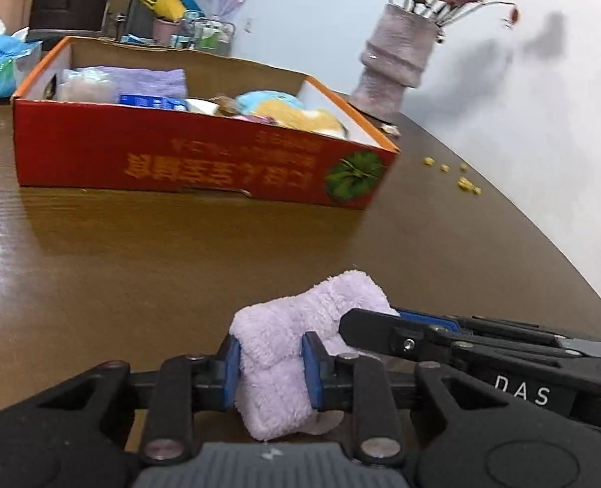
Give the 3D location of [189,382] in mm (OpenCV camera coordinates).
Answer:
(-27, 34, 84)

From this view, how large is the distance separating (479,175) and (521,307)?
0.433 m

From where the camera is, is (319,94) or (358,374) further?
(319,94)

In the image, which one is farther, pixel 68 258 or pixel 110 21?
pixel 110 21

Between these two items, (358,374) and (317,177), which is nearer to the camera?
(358,374)

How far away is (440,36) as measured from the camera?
61.4 cm

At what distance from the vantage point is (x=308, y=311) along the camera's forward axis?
159mm

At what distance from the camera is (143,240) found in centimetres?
22.3

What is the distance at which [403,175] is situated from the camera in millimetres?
499

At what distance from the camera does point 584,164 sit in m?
0.532

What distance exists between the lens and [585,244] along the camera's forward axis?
0.540m

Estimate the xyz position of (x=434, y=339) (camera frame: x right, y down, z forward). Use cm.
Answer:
(5.2, 3.7, 13.4)

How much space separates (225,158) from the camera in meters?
0.267

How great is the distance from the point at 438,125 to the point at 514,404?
87.1 centimetres

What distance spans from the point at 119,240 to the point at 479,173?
74.8cm

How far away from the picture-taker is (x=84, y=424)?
57 mm

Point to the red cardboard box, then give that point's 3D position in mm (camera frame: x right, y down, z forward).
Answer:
(196,162), at (-76, -60, 260)

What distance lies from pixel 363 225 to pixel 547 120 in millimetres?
547

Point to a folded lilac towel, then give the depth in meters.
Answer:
(300, 315), 0.155 meters
